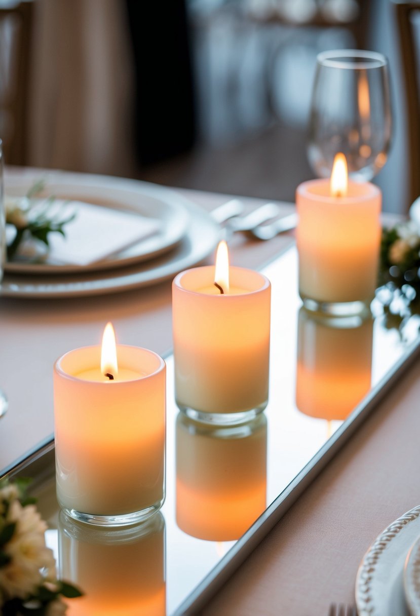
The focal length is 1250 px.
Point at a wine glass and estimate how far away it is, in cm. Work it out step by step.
Position in the image: (350, 112)
Edge pixels: (349, 175), (353, 49)
Apparent size = sqrt((353 - 349)^2 + (175 - 49)^2) = 126 px
Actual size ≈ 11.4 cm
Distance = focal length * actual size / apparent size = 1250 * 11.4 / 126 = 113.1 cm
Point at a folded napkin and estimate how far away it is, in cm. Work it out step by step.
Position in the image: (94, 232)
Edge pixels: (19, 251), (160, 225)
Apparent size = sqrt((160 - 19)^2 + (251 - 225)^2) = 143 px
Actual size ≈ 12.2 cm
Distance = focal length * actual size / apparent size = 1250 * 12.2 / 143 = 106.6 cm
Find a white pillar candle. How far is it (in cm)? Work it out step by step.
Position in the image: (109, 435)
Edge pixels: (109, 524), (117, 346)
Apparent size = sqrt((117 - 109)^2 + (524 - 346)^2) = 178 px
Actual size ≈ 10.4 cm
Distance = focal length * actual size / apparent size = 1250 * 10.4 / 178 = 73.0 cm
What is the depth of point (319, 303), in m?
0.991
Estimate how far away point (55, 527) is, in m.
0.736
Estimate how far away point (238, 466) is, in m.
0.792
